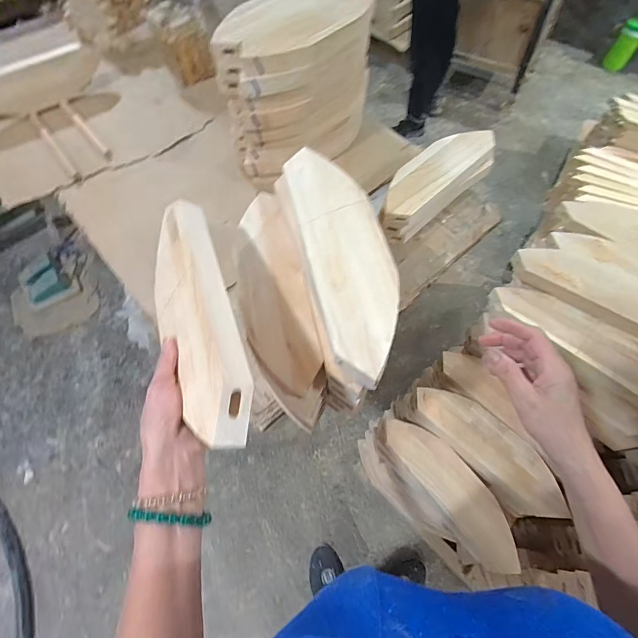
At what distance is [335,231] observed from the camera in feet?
1.474

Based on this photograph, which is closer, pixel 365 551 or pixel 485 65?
pixel 365 551

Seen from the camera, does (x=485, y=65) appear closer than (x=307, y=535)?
No

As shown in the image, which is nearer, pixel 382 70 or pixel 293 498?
pixel 293 498

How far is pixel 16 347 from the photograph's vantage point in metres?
1.415

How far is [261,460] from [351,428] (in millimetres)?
310

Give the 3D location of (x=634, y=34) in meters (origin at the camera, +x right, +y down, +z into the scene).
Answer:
(1.559, -1.403, 1.859)

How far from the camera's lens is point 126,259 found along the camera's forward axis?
2.489 feet

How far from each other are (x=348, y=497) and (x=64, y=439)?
3.131 ft

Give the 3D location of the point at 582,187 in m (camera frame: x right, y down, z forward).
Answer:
(0.899, -0.448, 1.289)

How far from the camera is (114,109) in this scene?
95.7 centimetres

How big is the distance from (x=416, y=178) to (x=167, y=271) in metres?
0.506

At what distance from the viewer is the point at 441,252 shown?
0.759m

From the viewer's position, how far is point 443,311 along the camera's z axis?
1.437 metres

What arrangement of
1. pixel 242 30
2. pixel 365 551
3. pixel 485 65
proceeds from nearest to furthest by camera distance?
pixel 242 30 → pixel 365 551 → pixel 485 65

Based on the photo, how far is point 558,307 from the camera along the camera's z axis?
68.7 cm

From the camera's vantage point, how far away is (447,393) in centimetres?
77.4

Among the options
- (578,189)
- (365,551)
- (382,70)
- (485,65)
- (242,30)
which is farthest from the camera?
(382,70)

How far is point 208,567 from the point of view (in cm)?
108.3

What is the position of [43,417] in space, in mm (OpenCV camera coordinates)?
(-939, 337, 1284)

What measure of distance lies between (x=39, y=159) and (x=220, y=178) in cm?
42.0

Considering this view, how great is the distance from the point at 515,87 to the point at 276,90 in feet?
5.494

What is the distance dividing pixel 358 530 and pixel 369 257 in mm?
995
